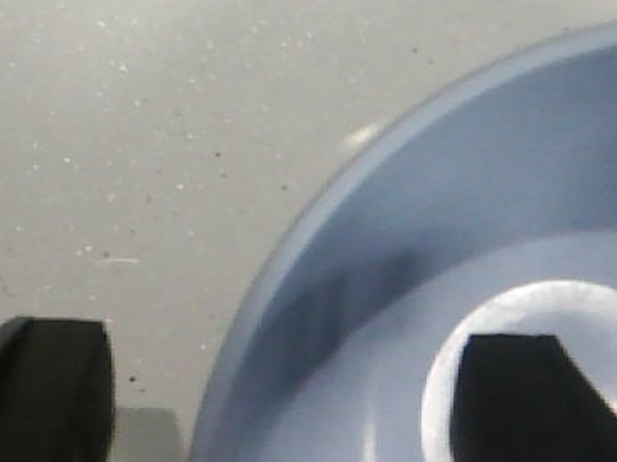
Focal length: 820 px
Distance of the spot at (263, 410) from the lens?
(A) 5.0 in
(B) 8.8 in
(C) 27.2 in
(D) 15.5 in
(A) 5.0 in
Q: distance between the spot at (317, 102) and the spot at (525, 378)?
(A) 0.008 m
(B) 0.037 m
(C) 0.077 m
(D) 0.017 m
(C) 0.077 m
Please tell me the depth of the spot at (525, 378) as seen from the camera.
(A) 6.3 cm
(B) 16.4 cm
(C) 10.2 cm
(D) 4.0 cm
(C) 10.2 cm
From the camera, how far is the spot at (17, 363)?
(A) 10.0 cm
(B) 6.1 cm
(A) 10.0 cm
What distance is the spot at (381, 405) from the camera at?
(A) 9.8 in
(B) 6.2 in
(B) 6.2 in
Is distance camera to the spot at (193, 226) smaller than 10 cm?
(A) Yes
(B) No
(B) No
